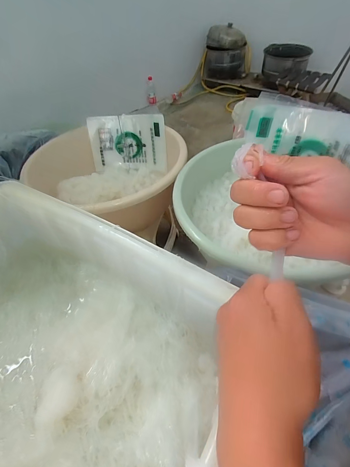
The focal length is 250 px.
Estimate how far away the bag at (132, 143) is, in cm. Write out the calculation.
Edge pixels: (90, 143), (165, 143)
Actual size ≈ 28.1 cm
Apparent size = 165 − 90 = 75 px
Distance from the camera = focal length × actual size ÷ apparent size = 250 × 28.1 ÷ 75 = 93.7 cm
